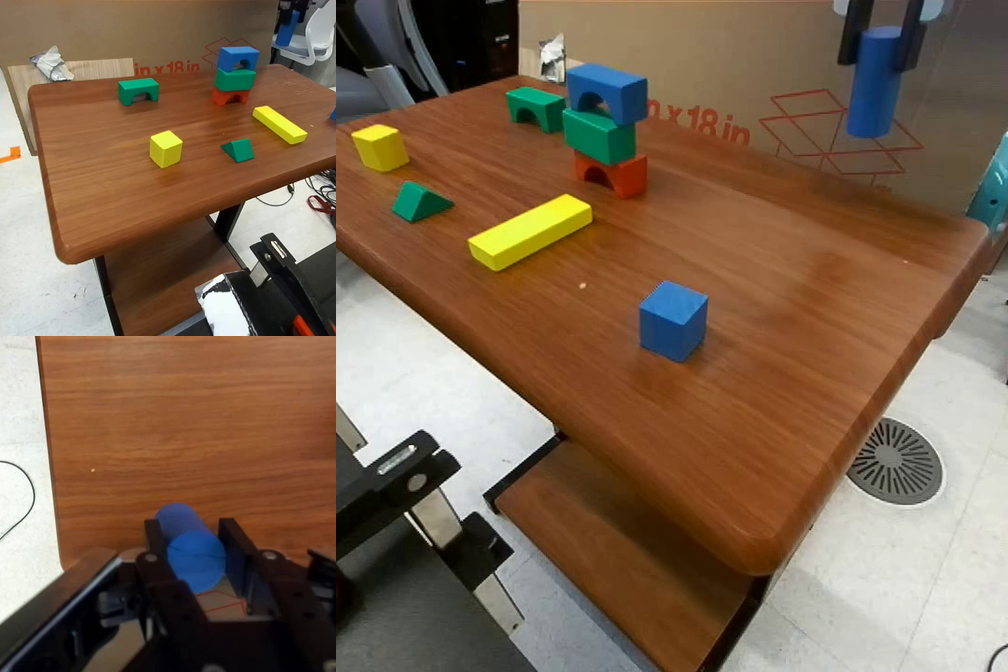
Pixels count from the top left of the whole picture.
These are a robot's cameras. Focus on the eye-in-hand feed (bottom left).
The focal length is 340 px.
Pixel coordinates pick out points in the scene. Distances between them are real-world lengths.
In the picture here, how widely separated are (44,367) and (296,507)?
0.725ft

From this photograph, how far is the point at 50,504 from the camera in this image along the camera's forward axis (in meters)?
1.027

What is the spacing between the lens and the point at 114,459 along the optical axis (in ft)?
0.872

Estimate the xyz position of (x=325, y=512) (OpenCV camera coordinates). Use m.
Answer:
(0.123, 0.007, 0.281)

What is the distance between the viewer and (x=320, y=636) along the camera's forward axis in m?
0.082

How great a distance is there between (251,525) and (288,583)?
0.178m

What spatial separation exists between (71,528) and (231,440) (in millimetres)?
145

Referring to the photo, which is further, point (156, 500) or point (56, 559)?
point (56, 559)

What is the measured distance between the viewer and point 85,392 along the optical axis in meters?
0.253

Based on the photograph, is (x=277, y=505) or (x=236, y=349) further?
(x=277, y=505)

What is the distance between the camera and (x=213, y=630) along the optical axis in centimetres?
8.3

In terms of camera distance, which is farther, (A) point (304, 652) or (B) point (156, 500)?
(B) point (156, 500)

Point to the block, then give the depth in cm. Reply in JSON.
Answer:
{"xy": [195, 562], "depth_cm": 15.6}

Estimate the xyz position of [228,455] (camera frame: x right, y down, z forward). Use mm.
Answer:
(46, -37, 267)

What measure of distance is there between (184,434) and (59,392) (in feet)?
0.327

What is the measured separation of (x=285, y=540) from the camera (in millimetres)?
285

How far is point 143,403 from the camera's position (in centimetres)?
25.6

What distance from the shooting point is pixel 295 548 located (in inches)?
11.32
